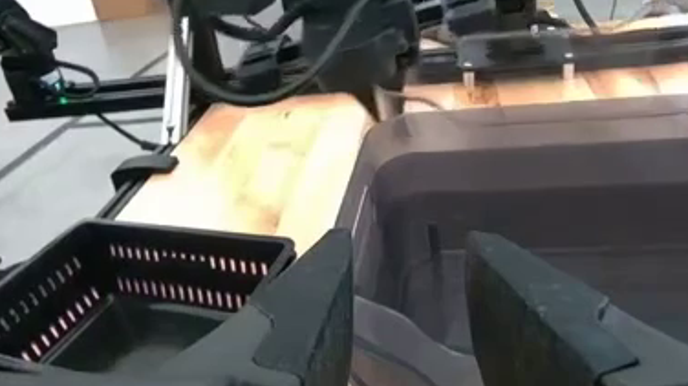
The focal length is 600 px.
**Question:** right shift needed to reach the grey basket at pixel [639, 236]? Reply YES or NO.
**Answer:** YES

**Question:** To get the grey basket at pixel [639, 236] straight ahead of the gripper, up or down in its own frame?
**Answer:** Down

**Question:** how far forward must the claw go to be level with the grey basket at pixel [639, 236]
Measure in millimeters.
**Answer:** Approximately 160 millimetres

